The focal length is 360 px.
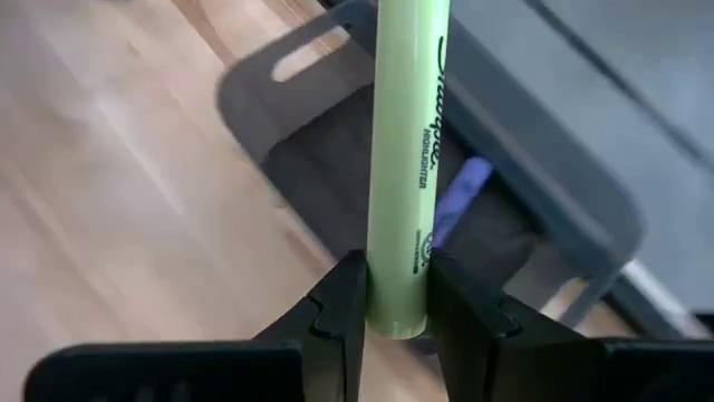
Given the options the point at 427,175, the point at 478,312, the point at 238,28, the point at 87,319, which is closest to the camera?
the point at 478,312

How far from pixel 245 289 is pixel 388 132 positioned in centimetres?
17.2

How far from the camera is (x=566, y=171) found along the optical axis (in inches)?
8.29

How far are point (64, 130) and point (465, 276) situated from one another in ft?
0.906

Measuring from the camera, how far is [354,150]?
26.1 cm

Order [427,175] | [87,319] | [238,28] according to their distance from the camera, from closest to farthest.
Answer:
[427,175]
[87,319]
[238,28]

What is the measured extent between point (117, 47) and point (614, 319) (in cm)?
40.1

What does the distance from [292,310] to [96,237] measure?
213mm

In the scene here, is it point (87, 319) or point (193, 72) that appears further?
point (193, 72)

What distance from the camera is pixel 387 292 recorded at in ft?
0.298

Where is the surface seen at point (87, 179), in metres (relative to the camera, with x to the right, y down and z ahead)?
(-0.176, -0.014, 0.229)

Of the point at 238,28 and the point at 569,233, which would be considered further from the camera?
the point at 238,28

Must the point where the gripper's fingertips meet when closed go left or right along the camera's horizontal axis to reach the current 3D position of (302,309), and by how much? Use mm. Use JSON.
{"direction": "left", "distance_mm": 22}

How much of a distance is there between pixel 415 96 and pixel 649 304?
0.254m

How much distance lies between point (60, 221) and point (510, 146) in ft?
0.931

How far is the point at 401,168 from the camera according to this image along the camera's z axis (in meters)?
0.086

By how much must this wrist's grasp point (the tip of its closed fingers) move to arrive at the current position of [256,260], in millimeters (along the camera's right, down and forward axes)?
(-79, 19, 120)

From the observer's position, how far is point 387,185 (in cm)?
8.8

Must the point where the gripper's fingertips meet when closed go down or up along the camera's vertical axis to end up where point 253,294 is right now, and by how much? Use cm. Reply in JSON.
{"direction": "down", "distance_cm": 3.8}

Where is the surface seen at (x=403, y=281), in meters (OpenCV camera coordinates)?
(0.010, 0.020, 0.090)

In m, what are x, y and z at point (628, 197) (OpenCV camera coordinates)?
(0.135, -0.002, 0.184)

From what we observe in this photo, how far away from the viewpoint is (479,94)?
0.225m

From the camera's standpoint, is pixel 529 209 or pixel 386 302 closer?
pixel 386 302

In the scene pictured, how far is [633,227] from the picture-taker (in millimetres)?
180

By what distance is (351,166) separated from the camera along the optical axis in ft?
0.844

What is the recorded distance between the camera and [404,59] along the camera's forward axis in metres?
0.082

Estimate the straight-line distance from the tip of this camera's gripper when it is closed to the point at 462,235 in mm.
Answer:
153
